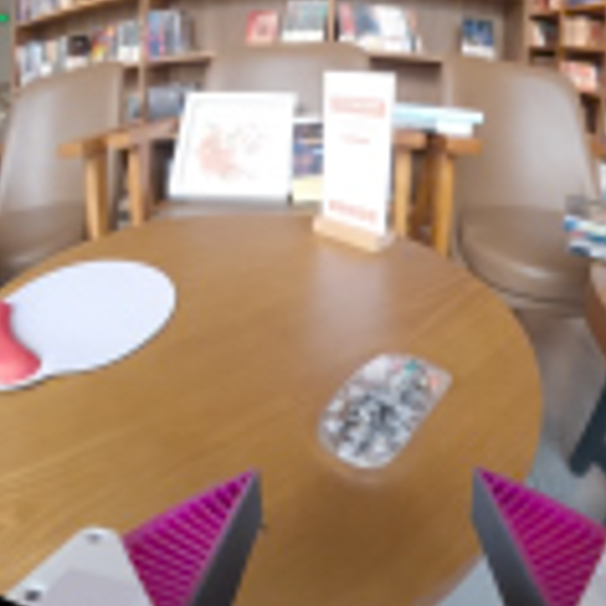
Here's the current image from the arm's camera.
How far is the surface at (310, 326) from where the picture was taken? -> 0.413 meters.
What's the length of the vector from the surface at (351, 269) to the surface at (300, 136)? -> 0.676 meters.
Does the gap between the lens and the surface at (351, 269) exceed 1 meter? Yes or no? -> No.
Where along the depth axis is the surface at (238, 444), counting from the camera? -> 0.290 meters.
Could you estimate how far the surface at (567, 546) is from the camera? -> 0.087 meters.
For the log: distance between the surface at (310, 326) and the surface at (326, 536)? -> 0.215 meters.
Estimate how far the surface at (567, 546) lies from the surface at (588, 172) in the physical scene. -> 1.292 meters.
